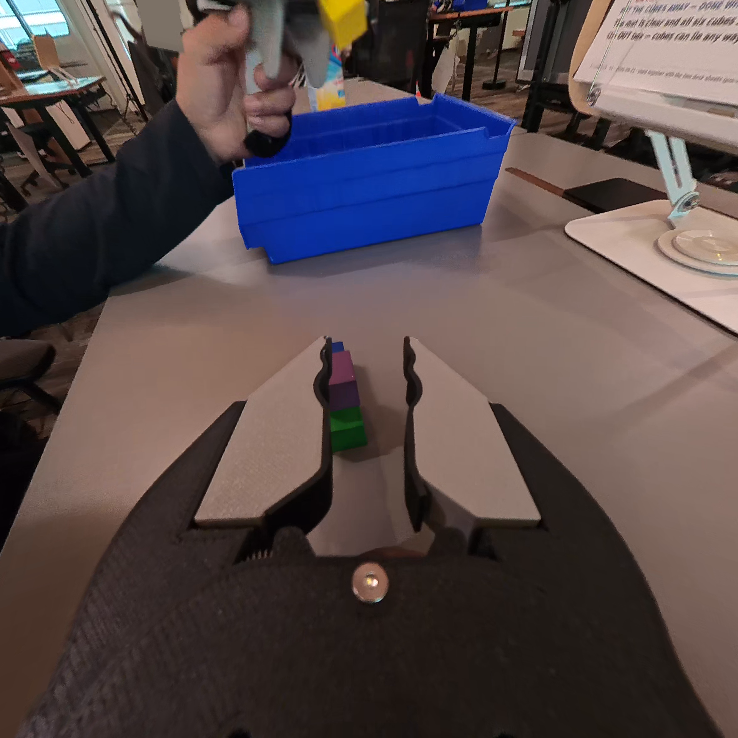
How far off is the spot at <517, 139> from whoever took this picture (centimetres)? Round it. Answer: 60 cm.
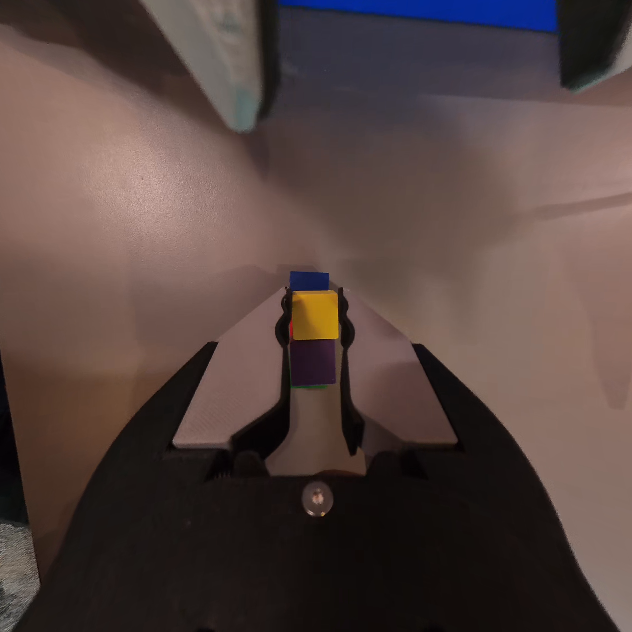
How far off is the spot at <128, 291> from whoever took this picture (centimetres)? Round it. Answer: 18 cm.
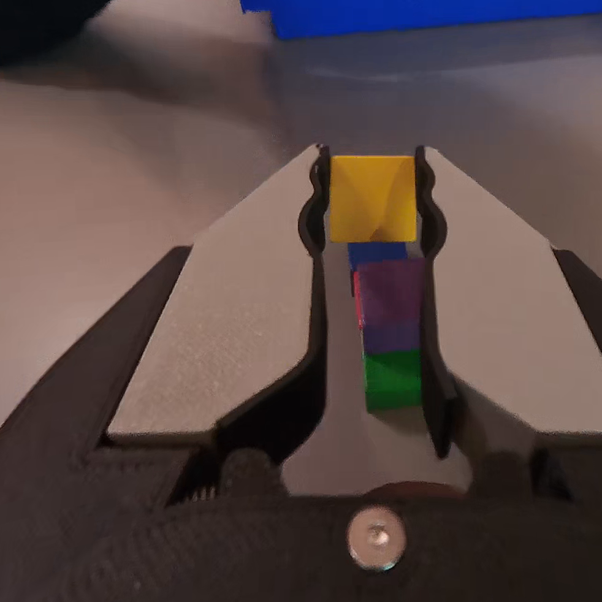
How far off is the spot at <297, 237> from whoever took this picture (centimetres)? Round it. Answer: 10 cm.
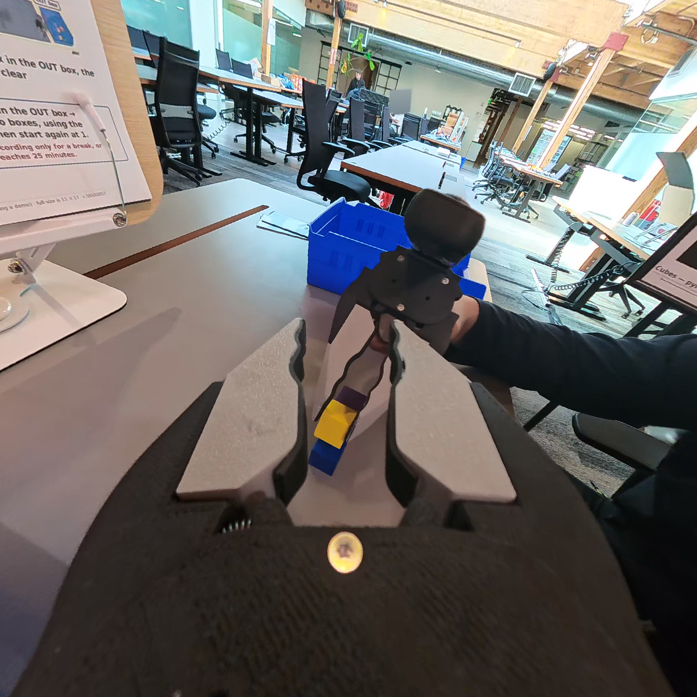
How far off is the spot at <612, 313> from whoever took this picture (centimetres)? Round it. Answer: 299 cm.
